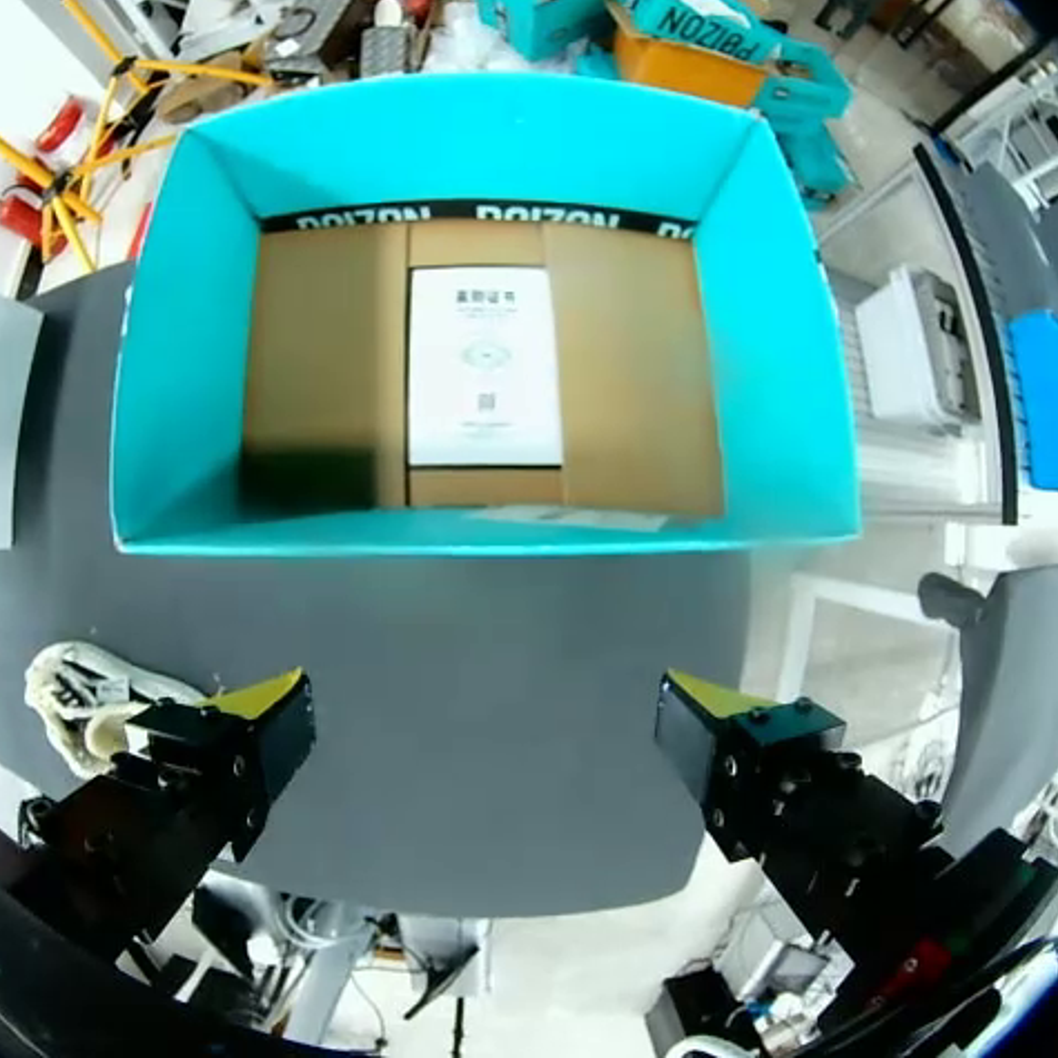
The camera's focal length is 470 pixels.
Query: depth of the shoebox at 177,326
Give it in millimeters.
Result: 235 millimeters
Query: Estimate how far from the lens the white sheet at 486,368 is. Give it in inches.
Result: 13.6 inches
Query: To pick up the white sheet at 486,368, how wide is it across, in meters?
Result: 0.110 meters
